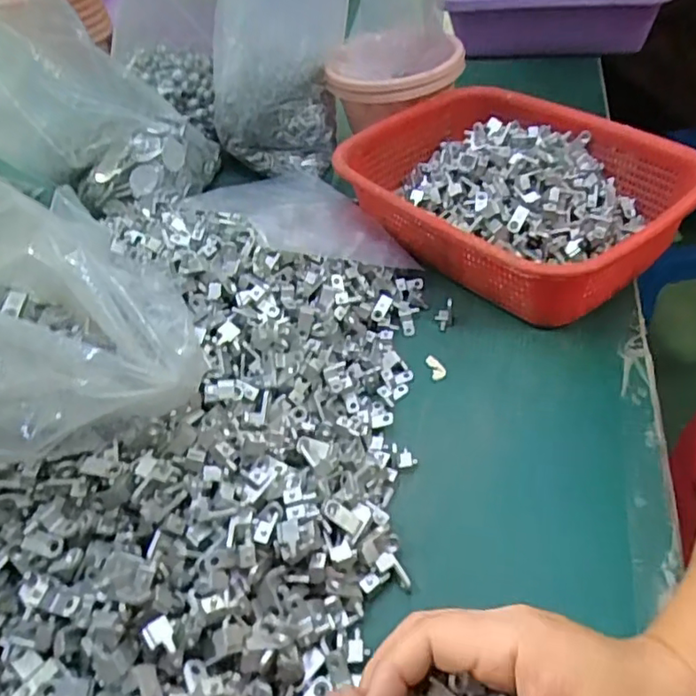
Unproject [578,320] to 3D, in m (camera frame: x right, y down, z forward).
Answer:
(0.173, -0.021, 0.434)

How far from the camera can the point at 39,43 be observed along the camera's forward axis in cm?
59.0

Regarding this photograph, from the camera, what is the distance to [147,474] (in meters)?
0.320

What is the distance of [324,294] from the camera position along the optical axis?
1.409 feet

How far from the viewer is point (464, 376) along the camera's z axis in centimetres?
42.3

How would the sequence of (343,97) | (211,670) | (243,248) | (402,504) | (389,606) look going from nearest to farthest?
(211,670) < (389,606) < (402,504) < (243,248) < (343,97)

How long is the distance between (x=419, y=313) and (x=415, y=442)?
0.414ft

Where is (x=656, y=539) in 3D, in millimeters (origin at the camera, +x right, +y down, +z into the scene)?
(170, 105, 323)

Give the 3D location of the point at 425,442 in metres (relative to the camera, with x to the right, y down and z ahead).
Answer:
(0.051, 0.062, 0.392)

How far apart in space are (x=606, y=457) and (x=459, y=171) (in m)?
0.259

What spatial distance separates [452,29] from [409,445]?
0.626 m

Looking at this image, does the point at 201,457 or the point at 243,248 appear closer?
the point at 201,457

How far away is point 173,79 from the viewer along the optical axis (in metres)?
0.711

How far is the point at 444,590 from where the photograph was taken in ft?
1.073

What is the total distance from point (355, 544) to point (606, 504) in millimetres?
149

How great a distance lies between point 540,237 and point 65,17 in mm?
503

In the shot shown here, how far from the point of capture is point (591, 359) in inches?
16.31

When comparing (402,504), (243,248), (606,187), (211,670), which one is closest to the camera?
(211,670)

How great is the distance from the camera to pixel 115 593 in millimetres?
278

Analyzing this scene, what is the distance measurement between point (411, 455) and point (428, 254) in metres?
0.184

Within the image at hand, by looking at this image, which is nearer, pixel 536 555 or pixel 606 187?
pixel 536 555

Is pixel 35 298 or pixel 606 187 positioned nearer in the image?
pixel 35 298

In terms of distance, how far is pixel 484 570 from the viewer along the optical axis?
1.094 ft
